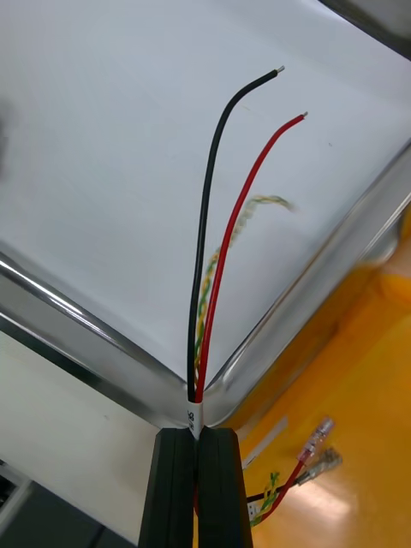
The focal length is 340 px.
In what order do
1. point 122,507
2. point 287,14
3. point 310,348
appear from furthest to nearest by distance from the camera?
point 122,507 → point 310,348 → point 287,14

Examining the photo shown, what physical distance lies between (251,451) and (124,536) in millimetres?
150

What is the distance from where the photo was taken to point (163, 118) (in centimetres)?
18.2

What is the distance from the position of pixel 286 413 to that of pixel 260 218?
0.122 m

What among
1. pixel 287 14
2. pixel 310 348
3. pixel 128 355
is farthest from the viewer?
pixel 128 355

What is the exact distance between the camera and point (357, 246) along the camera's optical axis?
0.175 meters

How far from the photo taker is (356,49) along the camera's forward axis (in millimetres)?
161

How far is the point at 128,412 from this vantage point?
0.243 metres

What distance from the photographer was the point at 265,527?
251 mm

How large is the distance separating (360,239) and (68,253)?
0.558 feet

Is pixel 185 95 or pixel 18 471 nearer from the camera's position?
pixel 185 95

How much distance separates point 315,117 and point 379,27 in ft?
0.152

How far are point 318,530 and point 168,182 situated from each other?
10.55 inches

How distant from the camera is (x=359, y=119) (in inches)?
6.66

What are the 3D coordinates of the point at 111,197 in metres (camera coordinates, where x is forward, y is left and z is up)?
(0.198, 0.051, 0.045)

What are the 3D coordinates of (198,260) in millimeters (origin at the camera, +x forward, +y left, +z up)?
(201, 0, 8)

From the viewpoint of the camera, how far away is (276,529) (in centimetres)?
25.1

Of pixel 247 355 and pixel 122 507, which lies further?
pixel 122 507

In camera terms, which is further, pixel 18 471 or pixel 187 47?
pixel 18 471

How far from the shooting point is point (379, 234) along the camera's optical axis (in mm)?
166

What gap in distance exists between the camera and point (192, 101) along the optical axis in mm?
178

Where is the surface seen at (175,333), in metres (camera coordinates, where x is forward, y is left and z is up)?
(0.217, 0.014, -0.038)

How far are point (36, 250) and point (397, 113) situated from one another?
0.715 ft
